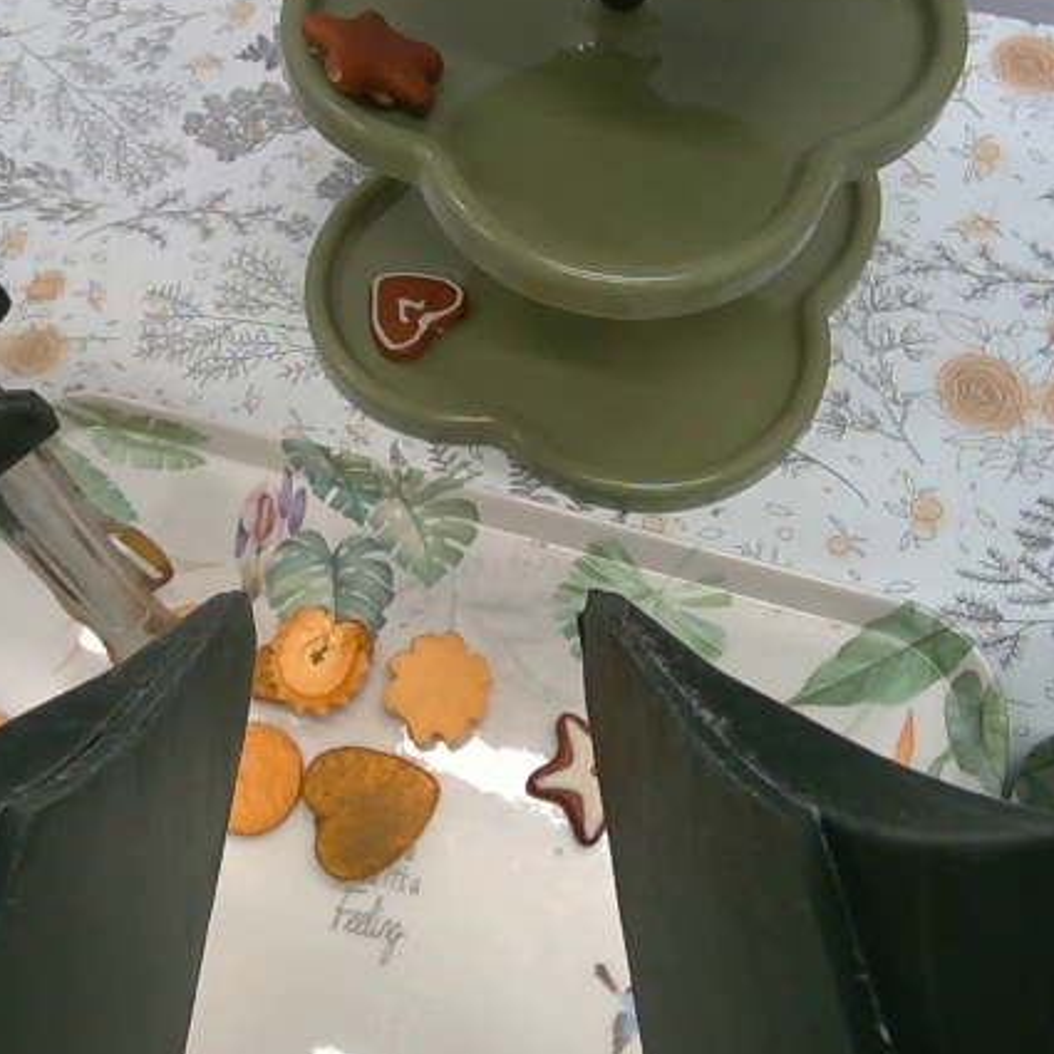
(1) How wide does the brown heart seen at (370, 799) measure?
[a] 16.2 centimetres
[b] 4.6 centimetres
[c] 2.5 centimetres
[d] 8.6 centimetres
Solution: b
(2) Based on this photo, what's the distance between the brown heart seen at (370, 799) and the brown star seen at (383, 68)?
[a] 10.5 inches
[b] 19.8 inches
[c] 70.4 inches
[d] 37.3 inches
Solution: a
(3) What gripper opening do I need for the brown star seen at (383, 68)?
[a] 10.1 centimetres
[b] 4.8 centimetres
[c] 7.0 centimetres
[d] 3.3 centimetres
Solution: b
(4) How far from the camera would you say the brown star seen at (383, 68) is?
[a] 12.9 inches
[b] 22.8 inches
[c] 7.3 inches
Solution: a
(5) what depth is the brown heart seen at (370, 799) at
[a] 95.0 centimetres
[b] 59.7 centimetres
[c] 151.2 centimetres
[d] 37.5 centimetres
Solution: d
